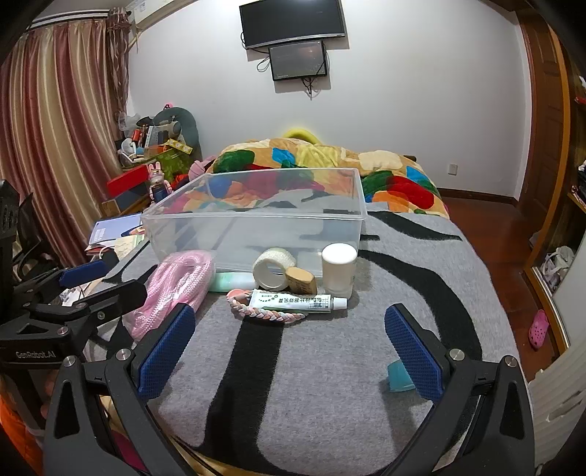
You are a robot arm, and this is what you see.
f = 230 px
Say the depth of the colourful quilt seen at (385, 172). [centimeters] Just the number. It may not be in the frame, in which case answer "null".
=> 70.2
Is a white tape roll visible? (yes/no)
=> yes
